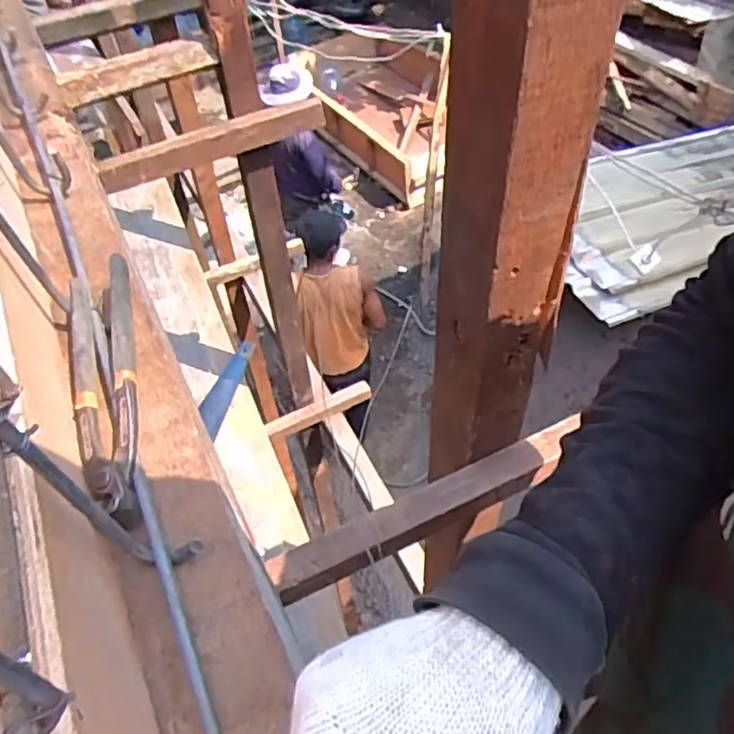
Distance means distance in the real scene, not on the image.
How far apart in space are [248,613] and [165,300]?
152.4 cm

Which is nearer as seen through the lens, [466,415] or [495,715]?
[495,715]

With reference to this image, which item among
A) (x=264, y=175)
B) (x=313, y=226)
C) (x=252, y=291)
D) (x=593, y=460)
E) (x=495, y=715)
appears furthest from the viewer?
(x=313, y=226)

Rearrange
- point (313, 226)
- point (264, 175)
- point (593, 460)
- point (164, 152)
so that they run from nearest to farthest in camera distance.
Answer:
1. point (593, 460)
2. point (164, 152)
3. point (264, 175)
4. point (313, 226)

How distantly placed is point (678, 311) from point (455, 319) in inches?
6.95

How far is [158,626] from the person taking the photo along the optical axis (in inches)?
14.81

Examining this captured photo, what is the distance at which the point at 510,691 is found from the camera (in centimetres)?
21.6

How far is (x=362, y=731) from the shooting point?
0.209 metres

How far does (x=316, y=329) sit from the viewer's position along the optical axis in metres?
2.732

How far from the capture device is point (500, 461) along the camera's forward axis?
57.5cm

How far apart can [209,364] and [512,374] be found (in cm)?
124.0

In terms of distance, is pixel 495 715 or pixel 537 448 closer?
pixel 495 715

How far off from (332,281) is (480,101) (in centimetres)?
229.0

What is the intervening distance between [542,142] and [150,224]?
180.0 cm

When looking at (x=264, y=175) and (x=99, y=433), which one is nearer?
(x=99, y=433)

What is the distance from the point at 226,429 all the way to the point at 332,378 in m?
1.456

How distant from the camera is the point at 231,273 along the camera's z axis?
1896mm

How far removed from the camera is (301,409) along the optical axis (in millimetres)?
1557

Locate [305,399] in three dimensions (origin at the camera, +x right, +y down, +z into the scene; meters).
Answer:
(-0.145, 0.077, 1.533)

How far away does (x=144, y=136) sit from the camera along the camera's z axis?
2310 millimetres

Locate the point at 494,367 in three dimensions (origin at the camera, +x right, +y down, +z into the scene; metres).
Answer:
(0.094, 0.000, 0.478)

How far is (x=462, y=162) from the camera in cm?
38.5

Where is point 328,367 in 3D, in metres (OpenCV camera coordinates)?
(-0.172, 0.002, 2.886)
